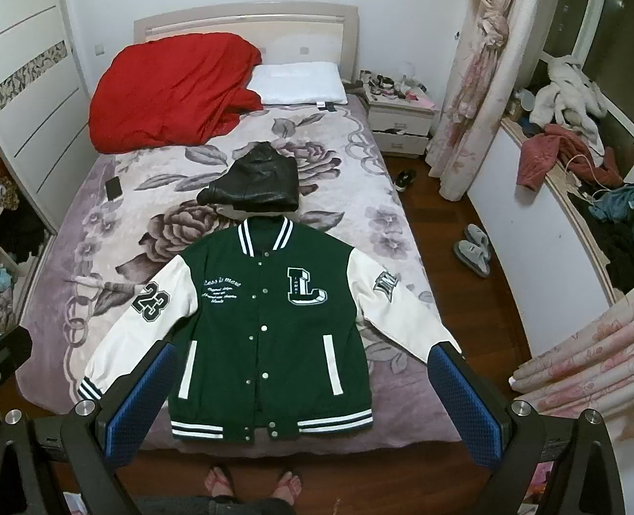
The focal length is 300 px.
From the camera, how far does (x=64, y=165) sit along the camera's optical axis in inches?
54.03

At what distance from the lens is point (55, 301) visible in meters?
0.733

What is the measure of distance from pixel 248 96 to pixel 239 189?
2.444ft

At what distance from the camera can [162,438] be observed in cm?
61.3

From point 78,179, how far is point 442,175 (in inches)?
98.60

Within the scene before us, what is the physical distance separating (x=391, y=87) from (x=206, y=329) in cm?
177.5

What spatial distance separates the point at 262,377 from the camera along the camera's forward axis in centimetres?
67.0

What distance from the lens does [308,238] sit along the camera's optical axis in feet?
3.023

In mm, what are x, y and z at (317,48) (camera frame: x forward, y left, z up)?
(1504, -17, 1276)

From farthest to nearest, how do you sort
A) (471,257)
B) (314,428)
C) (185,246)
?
(471,257)
(185,246)
(314,428)

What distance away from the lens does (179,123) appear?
113.9 centimetres

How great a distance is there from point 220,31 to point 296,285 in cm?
157.9

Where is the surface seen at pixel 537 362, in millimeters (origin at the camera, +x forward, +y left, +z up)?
(1008, -989, -465)

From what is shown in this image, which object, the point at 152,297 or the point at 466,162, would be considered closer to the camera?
the point at 152,297

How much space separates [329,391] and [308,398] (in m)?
0.055

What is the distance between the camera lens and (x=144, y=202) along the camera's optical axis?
994 millimetres

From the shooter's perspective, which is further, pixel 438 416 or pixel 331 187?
pixel 331 187

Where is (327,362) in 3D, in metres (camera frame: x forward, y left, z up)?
(0.707, -0.028, -0.259)

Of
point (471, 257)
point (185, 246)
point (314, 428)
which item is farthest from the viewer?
point (471, 257)

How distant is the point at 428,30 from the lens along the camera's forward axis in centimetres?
145.8

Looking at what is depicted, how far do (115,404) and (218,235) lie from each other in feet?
2.920

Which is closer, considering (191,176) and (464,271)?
(191,176)

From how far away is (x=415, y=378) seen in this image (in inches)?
28.12
